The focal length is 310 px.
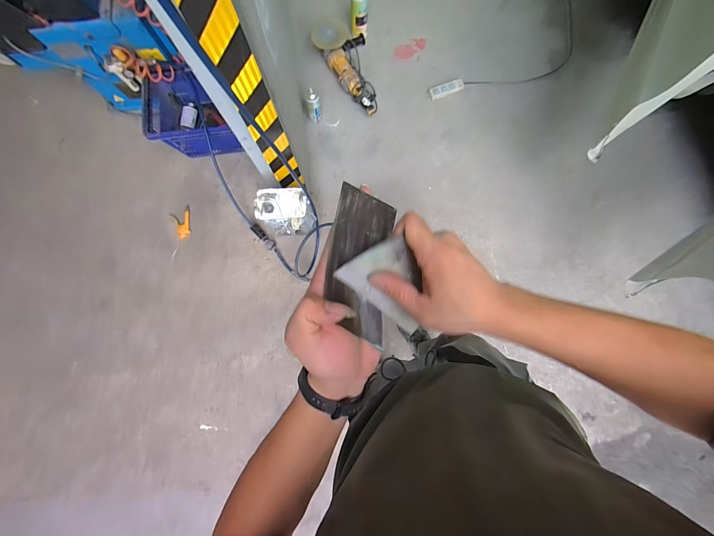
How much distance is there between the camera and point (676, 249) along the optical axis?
101.1 cm

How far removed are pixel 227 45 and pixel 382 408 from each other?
77.5 centimetres

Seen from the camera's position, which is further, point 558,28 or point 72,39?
point 558,28

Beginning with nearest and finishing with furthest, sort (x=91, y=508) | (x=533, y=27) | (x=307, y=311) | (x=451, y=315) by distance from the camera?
1. (x=307, y=311)
2. (x=451, y=315)
3. (x=91, y=508)
4. (x=533, y=27)

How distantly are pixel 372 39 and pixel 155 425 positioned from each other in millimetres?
1992

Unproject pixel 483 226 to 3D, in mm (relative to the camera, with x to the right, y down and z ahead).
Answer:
(554, -181, 1358)

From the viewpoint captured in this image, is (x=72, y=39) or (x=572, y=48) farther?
(x=572, y=48)

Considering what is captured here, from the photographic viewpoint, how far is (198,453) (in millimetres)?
1234

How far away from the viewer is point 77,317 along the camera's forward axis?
1.303 metres

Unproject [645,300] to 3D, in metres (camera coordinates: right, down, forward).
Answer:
(1.187, 0.133, 1.272)

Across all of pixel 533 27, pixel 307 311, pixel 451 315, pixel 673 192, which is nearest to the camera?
pixel 307 311

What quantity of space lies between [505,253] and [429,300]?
1.269 metres

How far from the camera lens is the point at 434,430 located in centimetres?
30.5

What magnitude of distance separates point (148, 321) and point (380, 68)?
158.7 centimetres

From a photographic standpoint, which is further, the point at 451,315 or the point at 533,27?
the point at 533,27

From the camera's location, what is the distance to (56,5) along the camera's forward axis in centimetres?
102.5

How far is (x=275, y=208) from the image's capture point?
1146 millimetres

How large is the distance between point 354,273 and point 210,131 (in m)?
1.274

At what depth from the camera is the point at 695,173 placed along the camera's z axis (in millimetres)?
1356

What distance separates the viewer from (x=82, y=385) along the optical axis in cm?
120.8

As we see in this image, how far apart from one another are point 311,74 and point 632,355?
1676mm

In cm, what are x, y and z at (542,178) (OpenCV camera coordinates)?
(87.6, -42.2, 146.3)

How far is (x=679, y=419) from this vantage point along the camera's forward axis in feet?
0.866
